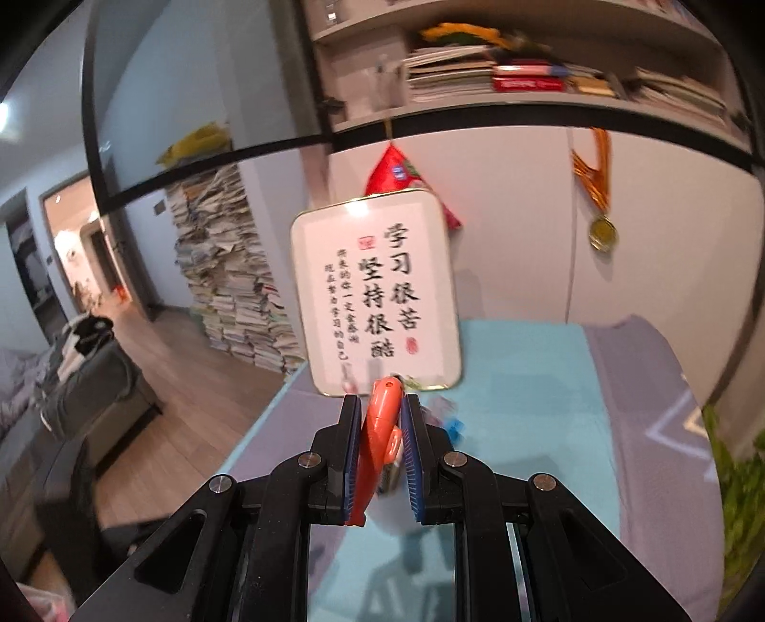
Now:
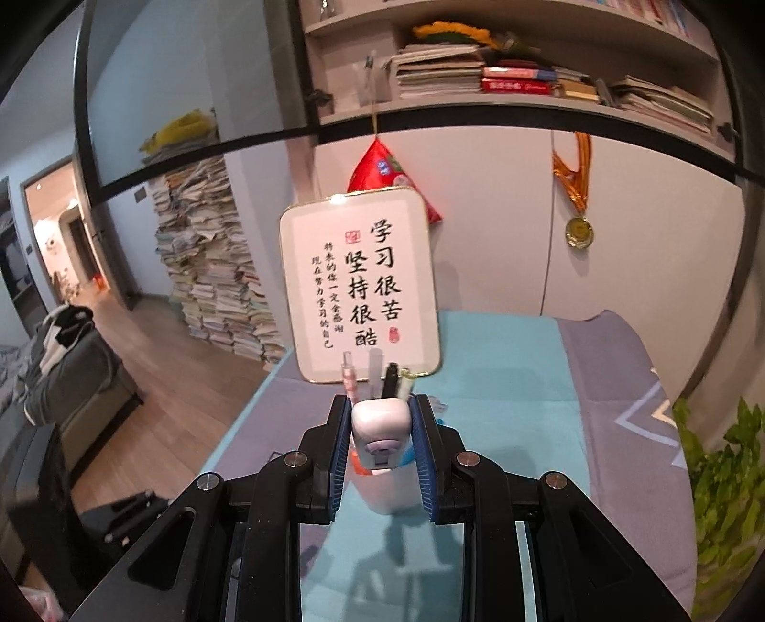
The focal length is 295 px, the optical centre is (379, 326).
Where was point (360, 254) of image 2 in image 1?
[374, 260]
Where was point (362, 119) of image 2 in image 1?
[375, 124]
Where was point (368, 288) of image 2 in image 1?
[384, 296]
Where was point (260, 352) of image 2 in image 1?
[281, 364]
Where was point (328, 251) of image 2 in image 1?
[341, 258]
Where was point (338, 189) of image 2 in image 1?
[352, 195]
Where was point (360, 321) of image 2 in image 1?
[376, 331]
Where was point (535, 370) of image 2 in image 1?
[561, 381]
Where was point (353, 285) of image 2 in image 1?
[368, 293]
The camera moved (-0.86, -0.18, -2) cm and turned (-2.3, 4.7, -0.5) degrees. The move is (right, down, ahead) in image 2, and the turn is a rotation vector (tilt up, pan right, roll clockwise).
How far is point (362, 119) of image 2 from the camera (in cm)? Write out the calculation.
Same point in image 1: (375, 124)
Lens distortion: too large to triangulate
Depth by eye ~ 52.7 cm
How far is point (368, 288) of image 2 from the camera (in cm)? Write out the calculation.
Same point in image 1: (384, 296)
Lens distortion: small
Corrected for the turn = (384, 296) rotated by (2.3, -4.7, 0.5) degrees = (360, 284)
Disparity in x = 360 - 368 = -8 px, too small to triangulate
Depth by eye ~ 36.4 cm
